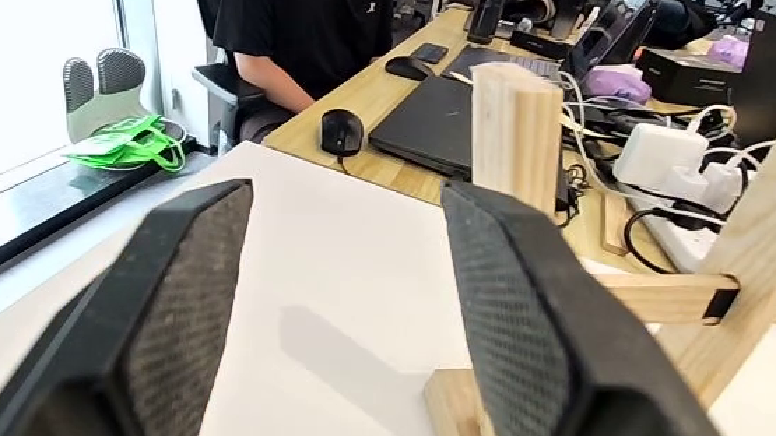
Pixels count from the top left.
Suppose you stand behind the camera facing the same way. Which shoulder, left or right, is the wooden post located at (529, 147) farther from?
Left
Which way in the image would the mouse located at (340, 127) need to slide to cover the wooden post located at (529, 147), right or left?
Right
